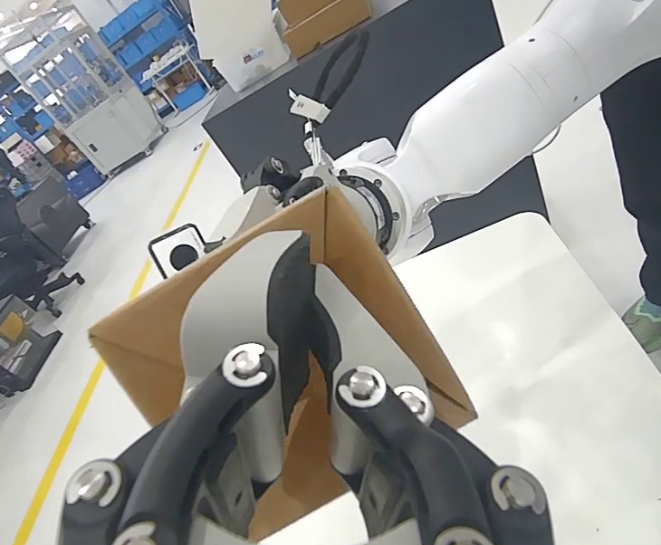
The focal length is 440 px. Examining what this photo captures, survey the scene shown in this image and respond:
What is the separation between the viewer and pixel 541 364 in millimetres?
467

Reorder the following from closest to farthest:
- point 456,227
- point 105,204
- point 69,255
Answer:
point 456,227 < point 69,255 < point 105,204

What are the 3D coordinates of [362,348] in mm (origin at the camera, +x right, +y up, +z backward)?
(7, -18, -102)

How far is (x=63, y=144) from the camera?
5903mm

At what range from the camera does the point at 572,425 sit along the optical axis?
1.349ft

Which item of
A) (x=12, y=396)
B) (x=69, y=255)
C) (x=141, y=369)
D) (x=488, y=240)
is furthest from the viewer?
(x=69, y=255)

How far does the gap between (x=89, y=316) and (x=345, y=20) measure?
2673 mm

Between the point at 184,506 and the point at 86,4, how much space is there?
8128 millimetres

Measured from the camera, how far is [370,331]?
0.108 meters

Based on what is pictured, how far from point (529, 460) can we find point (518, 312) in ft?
0.579

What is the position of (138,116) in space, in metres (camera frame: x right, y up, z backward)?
(-2.657, 2.162, -5.784)

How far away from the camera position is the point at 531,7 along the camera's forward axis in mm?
2932

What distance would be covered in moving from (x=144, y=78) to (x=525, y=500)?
7485 mm

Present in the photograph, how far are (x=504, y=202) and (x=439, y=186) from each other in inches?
39.53

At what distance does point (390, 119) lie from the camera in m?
1.100

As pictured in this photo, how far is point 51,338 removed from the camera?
2783 millimetres

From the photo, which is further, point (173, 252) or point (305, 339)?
point (173, 252)

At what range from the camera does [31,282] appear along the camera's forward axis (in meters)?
3.346

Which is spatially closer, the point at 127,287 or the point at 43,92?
the point at 127,287

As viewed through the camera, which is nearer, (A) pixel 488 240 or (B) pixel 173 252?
(B) pixel 173 252

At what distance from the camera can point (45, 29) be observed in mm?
5544

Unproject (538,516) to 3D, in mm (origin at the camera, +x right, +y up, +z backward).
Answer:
(35, -41, -72)

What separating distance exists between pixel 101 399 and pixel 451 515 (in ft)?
7.799
